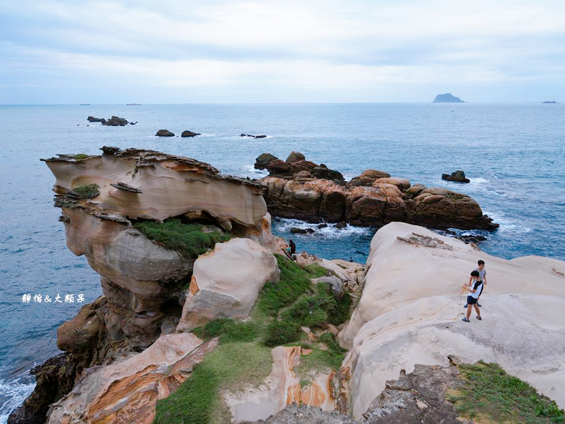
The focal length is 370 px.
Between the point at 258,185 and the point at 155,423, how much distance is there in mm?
12440

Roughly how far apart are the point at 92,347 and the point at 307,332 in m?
12.3

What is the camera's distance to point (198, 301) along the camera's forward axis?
1409cm

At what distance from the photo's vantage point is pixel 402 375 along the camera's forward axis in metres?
9.30

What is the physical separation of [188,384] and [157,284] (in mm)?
6207

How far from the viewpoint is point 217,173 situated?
18392 mm

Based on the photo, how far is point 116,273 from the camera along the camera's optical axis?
51.8 feet

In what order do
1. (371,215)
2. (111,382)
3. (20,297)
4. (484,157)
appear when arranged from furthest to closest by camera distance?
1. (484,157)
2. (371,215)
3. (20,297)
4. (111,382)

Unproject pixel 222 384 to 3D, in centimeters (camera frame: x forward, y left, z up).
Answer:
(1080, 175, -505)

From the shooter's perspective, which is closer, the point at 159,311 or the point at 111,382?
the point at 111,382

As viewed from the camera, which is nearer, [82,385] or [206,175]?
[82,385]

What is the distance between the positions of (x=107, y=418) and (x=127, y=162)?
11661 millimetres

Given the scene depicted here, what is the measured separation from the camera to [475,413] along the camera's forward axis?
7956 millimetres

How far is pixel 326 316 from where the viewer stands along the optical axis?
51.9 feet

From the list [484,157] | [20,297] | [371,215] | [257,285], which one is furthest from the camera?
[484,157]

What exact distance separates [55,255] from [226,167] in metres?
36.4

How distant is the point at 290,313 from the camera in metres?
15.1

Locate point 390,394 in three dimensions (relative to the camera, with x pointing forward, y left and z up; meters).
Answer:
(8.63, -2.51, -4.24)

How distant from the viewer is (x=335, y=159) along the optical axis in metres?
75.0

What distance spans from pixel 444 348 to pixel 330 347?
4.88 m

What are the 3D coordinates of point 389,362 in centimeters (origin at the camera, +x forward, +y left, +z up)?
(1007, -291, -408)

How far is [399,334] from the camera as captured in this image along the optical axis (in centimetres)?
1111

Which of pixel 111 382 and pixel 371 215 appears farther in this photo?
pixel 371 215
